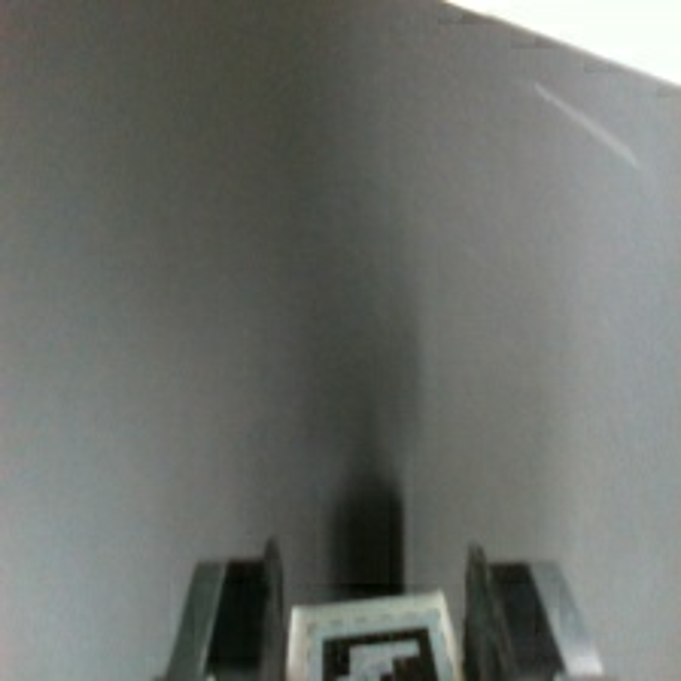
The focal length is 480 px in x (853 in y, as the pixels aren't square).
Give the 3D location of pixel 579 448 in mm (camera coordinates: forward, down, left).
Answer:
(104, 14, -50)

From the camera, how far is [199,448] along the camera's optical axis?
10.2cm

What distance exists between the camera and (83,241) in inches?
3.76

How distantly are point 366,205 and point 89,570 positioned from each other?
0.074 meters

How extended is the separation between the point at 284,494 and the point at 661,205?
85 millimetres

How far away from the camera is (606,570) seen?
4.27 inches

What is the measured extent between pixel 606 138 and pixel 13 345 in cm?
12.1

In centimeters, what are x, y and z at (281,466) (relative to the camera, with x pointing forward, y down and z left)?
(10.3, 1.6, 1.4)

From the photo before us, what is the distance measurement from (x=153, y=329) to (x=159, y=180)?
17 mm

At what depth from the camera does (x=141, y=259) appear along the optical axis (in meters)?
0.096

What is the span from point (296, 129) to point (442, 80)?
0.094 ft

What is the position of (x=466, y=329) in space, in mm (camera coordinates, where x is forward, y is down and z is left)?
(100, -1, -25)

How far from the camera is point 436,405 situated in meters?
0.102

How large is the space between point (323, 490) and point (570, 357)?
5.5 cm

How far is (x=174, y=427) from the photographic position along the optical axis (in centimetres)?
10.1

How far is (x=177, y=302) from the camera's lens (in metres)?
0.098

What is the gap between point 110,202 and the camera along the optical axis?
9.5 cm

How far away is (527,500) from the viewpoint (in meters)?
0.106
